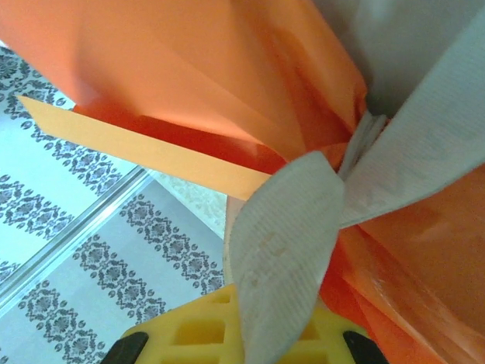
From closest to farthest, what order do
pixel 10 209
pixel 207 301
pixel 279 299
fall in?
pixel 279 299 → pixel 207 301 → pixel 10 209

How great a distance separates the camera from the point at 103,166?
2.040 feet

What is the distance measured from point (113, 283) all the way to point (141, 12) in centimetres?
69.3

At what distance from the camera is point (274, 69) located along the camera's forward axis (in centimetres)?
7.1

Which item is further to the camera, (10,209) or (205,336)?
(10,209)

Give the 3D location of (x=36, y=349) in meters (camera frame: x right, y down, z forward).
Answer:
(-0.412, 0.335, 0.599)

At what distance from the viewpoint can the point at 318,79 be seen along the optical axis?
8.2 cm

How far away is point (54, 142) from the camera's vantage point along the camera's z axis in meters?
0.482

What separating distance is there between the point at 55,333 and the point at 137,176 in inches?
14.34

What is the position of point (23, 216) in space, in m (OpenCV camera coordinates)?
(-0.391, 0.062, 0.536)

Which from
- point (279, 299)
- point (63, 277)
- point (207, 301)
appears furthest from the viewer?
point (63, 277)

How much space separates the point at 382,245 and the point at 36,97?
0.470 meters

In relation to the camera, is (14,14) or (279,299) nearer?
(279,299)

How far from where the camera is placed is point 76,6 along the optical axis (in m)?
0.071

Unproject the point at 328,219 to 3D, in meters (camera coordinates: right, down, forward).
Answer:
(0.017, 0.008, 0.062)

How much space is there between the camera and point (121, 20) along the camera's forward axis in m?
0.066

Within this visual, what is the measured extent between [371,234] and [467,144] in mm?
37

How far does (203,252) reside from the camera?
2.262 feet

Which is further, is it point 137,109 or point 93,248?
point 93,248

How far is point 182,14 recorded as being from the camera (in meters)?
0.063

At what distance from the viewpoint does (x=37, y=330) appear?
24.09 inches
